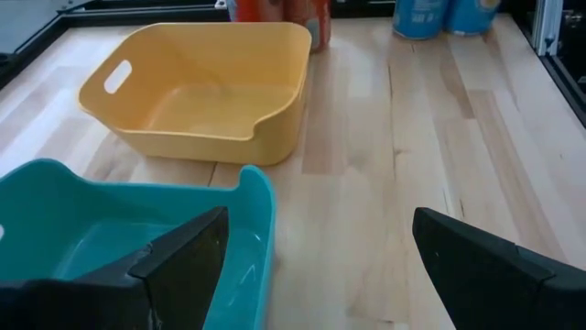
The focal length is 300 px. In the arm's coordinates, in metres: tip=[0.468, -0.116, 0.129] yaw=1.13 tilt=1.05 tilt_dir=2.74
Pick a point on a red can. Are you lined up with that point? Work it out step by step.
Red can: at (314, 17)
Going straight down, the gripper lands at: (320, 315)
Gap right in the image ~ 0.007 m (measured in the arm's xy plane; from this camera angle, the point appears left of the landing spot)
Gap up in the image ~ 0.324 m
Image right, in the arm's axes = (cos(yaw), sin(yaw)) = (cos(1.13), sin(1.13)) = (0.427, 0.904)
Image up, in the arm's axes = (-sin(yaw), cos(yaw)) = (-0.904, 0.427)
Move = gap right * image right + gap up * image up = 0.007 * (0.427, 0.904) + 0.324 * (-0.904, 0.427) = (-0.290, 0.145) m
New position = tip + move = (0.468, -0.116) + (-0.290, 0.145) = (0.178, 0.029) m
Distance to move = sqrt((-0.290)**2 + 0.145**2) = 0.324 m
Lined up (within 0.02 m)? 0.324 >= 0.02, so no
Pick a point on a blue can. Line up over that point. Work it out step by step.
Blue can: at (417, 16)
Going straight down, the gripper lands at: (320, 315)
Gap right in the image ~ 0.144 m
Gap up in the image ~ 0.346 m
Image right, in the arm's axes = (cos(yaw), sin(yaw)) = (cos(1.13), sin(1.13)) = (0.427, 0.904)
Image up, in the arm's axes = (-sin(yaw), cos(yaw)) = (-0.904, 0.427)
Move = gap right * image right + gap up * image up = 0.144 * (0.427, 0.904) + 0.346 * (-0.904, 0.427) = (-0.251, 0.278) m
New position = tip + move = (0.468, -0.116) + (-0.251, 0.278) = (0.217, 0.162) m
Distance to move = sqrt((-0.251)**2 + 0.278**2) = 0.375 m
Already lined up (within 0.02 m)? 0.375 >= 0.02, so no
